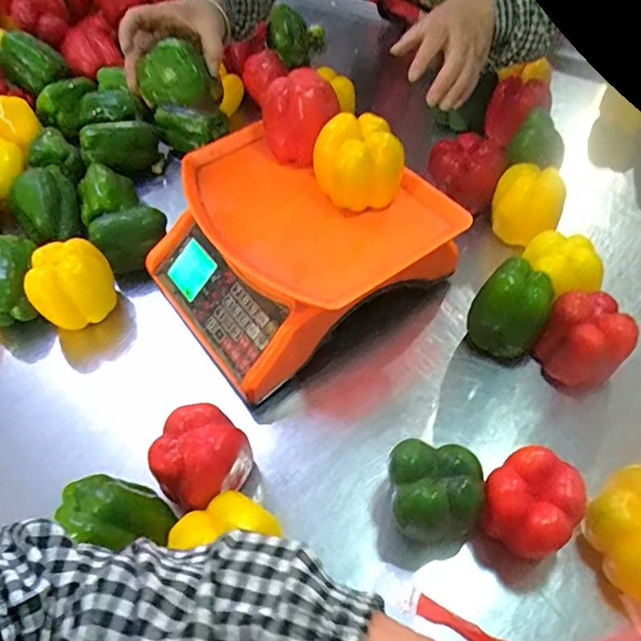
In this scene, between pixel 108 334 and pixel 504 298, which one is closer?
pixel 504 298

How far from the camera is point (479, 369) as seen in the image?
60.9cm

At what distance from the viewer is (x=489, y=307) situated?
22.63 inches

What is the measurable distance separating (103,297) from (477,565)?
0.48 metres

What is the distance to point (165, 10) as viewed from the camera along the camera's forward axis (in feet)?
1.88

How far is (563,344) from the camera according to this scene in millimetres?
550

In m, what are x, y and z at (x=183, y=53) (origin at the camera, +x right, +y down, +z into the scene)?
(-0.144, -0.280, 0.584)

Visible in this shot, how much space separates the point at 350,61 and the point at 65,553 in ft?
3.39

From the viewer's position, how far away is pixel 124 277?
72.1 centimetres

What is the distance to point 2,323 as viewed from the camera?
666 mm

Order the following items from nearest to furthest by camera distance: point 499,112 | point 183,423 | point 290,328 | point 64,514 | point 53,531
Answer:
point 53,531 < point 64,514 < point 183,423 < point 290,328 < point 499,112

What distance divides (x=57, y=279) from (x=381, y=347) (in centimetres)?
37.1

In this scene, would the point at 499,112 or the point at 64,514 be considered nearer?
the point at 64,514

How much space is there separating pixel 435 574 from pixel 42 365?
50.5cm

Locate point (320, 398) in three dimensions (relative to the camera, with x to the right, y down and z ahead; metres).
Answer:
(0.000, 0.083, 0.598)

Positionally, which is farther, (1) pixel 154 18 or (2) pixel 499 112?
(2) pixel 499 112

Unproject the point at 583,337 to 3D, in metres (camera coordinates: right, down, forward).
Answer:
(0.253, 0.017, 0.535)

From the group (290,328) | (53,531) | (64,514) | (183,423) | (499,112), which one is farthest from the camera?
(499,112)

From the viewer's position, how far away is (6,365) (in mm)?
700

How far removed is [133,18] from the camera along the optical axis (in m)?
0.56

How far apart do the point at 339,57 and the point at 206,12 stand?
0.49 m

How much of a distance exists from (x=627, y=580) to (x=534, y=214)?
1.316 feet

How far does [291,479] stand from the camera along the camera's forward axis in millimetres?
546
